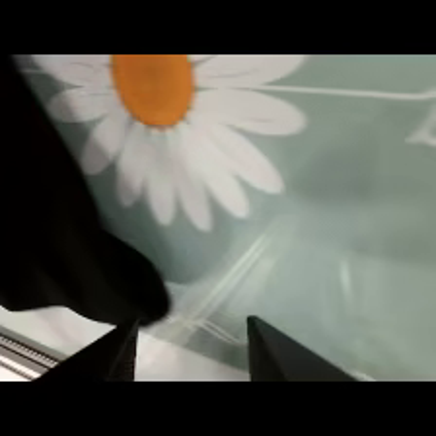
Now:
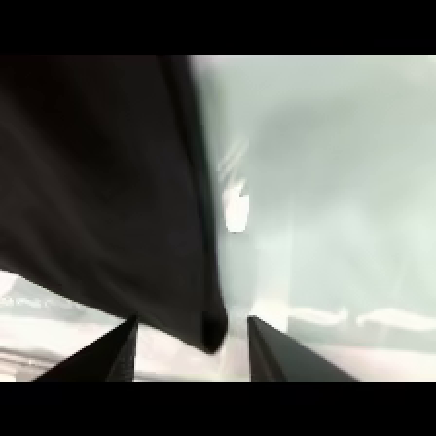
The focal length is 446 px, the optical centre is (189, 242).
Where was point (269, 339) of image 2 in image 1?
on the gripper
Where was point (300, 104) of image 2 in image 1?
out of view
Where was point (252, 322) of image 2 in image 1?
on the gripper
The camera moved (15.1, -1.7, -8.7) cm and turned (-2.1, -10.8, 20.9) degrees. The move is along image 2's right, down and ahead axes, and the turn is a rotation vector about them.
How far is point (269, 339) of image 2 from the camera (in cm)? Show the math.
Same point in image 1: it moves with the camera, so can't triangulate
Estimated depth ≈ 16.5 cm
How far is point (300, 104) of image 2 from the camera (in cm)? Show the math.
Same point in image 1: out of view, so can't triangulate
Estimated depth ≈ 13.9 cm
